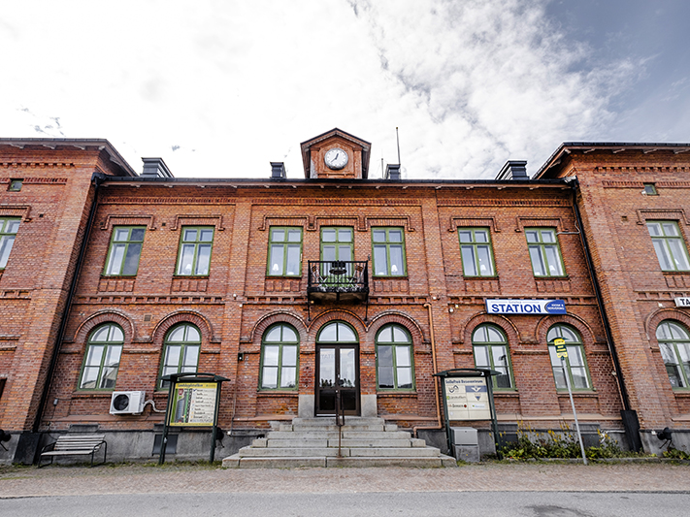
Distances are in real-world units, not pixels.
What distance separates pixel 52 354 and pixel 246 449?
6.55m

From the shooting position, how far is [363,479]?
7544 mm

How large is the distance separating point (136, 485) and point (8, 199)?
1069 cm

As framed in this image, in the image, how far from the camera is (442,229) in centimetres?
1313

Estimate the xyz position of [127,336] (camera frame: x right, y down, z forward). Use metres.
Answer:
(-6.57, 2.34, 11.40)

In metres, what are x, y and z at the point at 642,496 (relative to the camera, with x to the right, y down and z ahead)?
(5.33, 4.26, 6.87)

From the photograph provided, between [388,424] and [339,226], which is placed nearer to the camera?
[388,424]

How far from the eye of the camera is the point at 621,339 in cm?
1129

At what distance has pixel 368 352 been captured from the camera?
11.6m

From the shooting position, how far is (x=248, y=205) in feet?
42.7

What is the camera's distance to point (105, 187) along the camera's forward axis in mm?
12920

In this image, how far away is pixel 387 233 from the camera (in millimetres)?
13120

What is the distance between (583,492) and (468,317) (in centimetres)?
560

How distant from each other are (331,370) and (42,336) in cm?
835

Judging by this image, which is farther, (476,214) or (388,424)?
(476,214)

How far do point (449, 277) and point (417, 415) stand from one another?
440 cm

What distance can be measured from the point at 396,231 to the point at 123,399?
9.71 m

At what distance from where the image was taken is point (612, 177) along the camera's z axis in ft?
43.4

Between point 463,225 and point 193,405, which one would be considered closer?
point 193,405

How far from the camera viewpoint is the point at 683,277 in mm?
12198

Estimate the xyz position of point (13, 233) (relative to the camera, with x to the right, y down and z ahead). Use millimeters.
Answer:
(-10644, -808, 12063)
